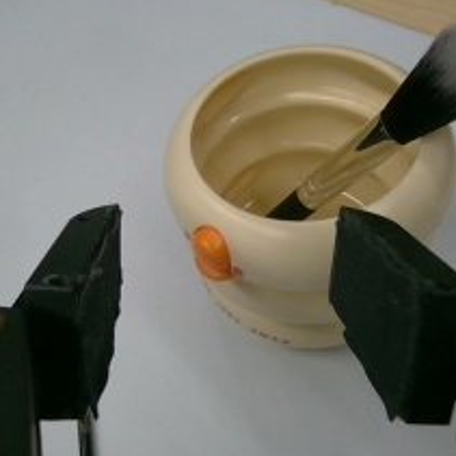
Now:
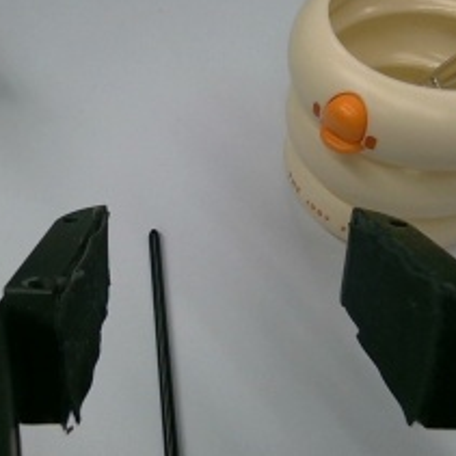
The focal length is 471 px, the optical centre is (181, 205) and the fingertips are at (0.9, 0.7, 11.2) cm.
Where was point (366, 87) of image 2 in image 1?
[222, 221]
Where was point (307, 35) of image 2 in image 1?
[174, 167]
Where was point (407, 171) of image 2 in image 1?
[278, 291]
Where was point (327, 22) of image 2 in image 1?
[187, 153]
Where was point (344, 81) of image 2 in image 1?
[202, 215]
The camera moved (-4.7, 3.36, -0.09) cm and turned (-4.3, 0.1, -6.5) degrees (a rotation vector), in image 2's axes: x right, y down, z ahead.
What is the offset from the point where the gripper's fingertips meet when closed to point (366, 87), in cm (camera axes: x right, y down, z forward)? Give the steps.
Match in image 1: (222, 221)
Lens distortion: small
Without the rotation = (222, 221) rotated by (4.3, -0.1, 6.5) degrees = (221, 190)
Shift in x = 221 - 366 = -145 px
Pixels from centre = 221 - 181 = 40 px
Depth = (focal length * move right - pixels from centre * move ahead) / shift = (471 * (-4.7) - 40 * (-0.09)) / (-145) = (-2213.7 - (-3.6)) / (-145) = -2210.1 / (-145) = 15.2 cm
Right of the camera = (x - centre x) * depth / focal length = (366 - 181) * 15.2 / 471 = 6.0 cm
Down from the camera = (y - centre y) * depth / focal length = (87 - 205) * 15.2 / 471 = -3.8 cm
Offset = (right, down, depth) - fingertips = (6.0, -3.8, 15.2) - (0.9, 0.7, 11.2) = (5.1, -4.5, 4.0) cm
Between the fingers? no
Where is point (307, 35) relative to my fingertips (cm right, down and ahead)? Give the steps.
Match in image 1: (174, 167)
Lens distortion: small
Without the rotation = (174, 167) rotated by (4.3, -0.1, 6.5) degrees = (180, 131)
Shift in x = 180 - 307 = -127 px
Pixels from centre = 180 - 181 = -1 px
Depth = (focal length * move right - pixels from centre * move ahead) / shift = (471 * (-4.7) - (-1) * (-0.09)) / (-127) = (-2213.7 - 0.09) / (-127) = -2213.79 / (-127) = 17.4 cm
Right of the camera = (x - centre x) * depth / focal length = (307 - 181) * 17.4 / 471 = 4.7 cm
Down from the camera = (y - centre y) * depth / focal length = (35 - 205) * 17.4 / 471 = -6.3 cm
Offset = (right, down, depth) - fingertips = (4.7, -6.3, 17.4) - (0.9, 0.7, 11.2) = (3.8, -7.0, 6.2) cm
Between the fingers? no
